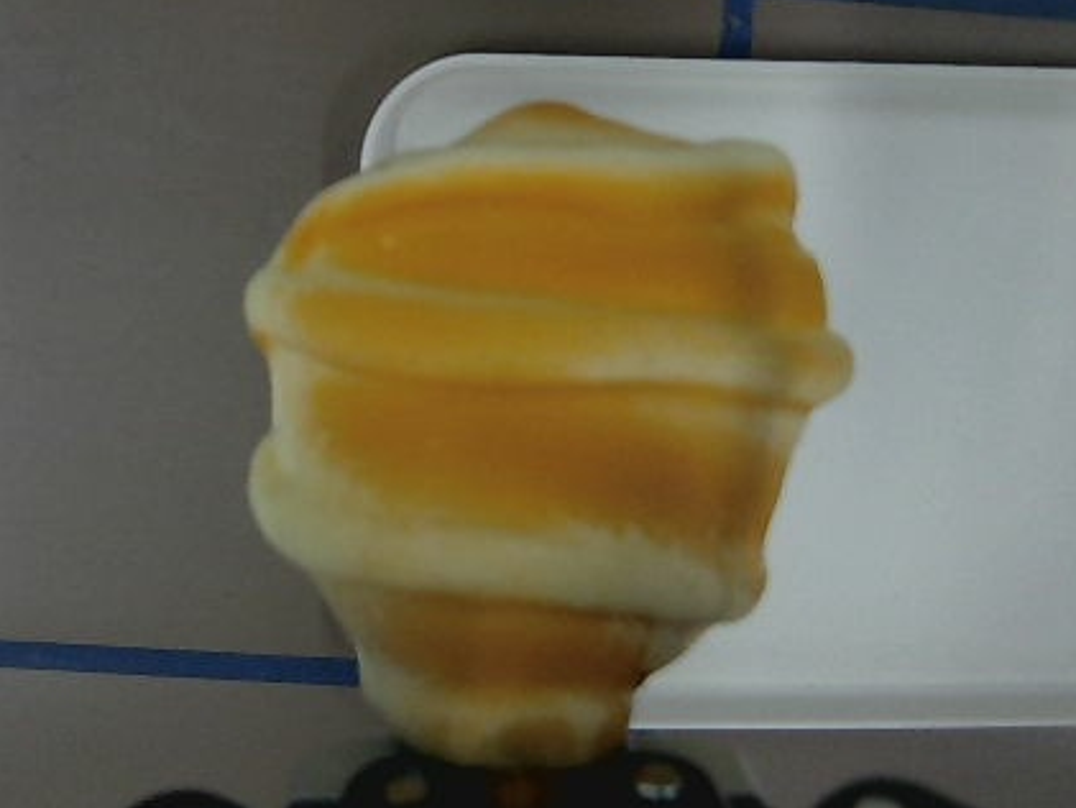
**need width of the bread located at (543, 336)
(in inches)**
Approximately 2.3 in.

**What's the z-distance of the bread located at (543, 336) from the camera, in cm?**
It's roughly 11.3 cm from the lens.

